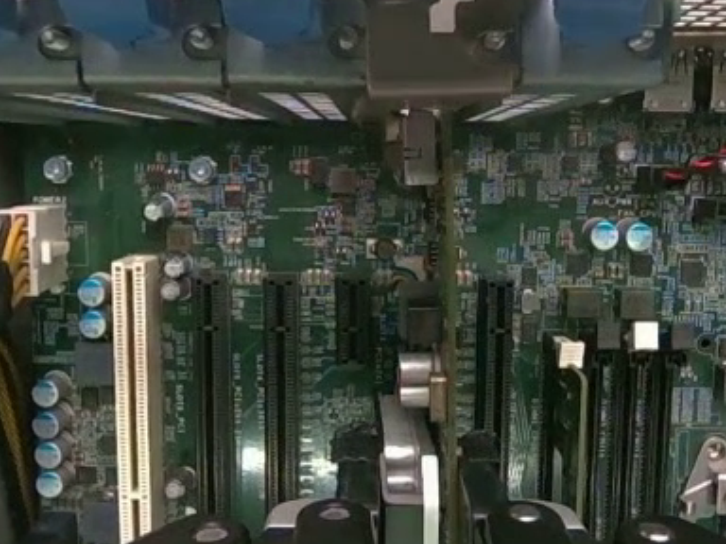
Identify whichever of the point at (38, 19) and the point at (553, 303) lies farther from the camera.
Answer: Looking at the point at (38, 19) and the point at (553, 303), the one further back is the point at (553, 303).
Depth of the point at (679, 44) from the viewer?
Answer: The point at (679, 44) has a depth from the camera of 179 millimetres.
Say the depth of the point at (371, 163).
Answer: From the lens, the point at (371, 163) is about 211 millimetres away.
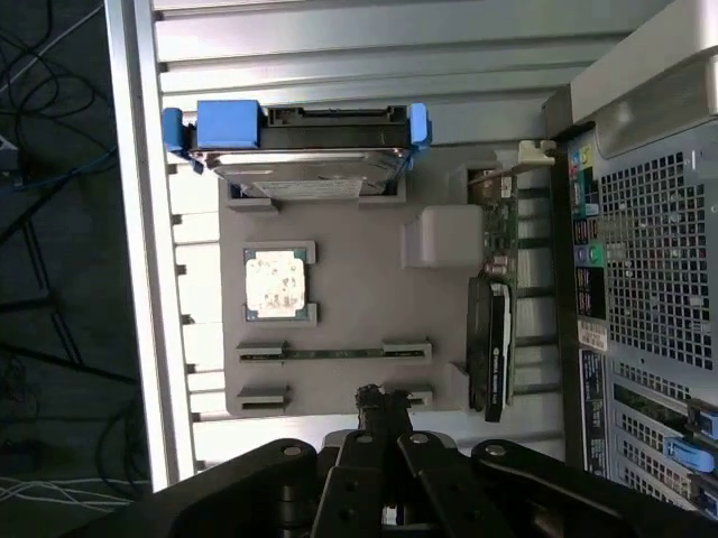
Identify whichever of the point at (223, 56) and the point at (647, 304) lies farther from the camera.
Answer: Looking at the point at (223, 56) and the point at (647, 304), the one further back is the point at (223, 56).
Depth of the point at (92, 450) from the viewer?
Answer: The point at (92, 450) has a depth from the camera of 1182 millimetres.
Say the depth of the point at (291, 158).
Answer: From the lens, the point at (291, 158) is about 199 millimetres away.
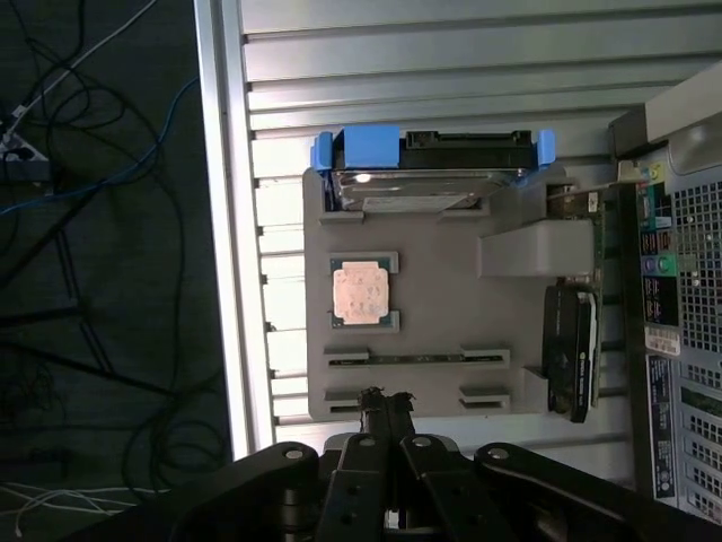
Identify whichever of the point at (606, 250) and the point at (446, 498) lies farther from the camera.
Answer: Looking at the point at (606, 250) and the point at (446, 498), the one further back is the point at (606, 250).
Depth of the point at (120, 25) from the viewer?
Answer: The point at (120, 25) has a depth from the camera of 1160 millimetres.
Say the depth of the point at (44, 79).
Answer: From the lens, the point at (44, 79) is about 1162 millimetres away.
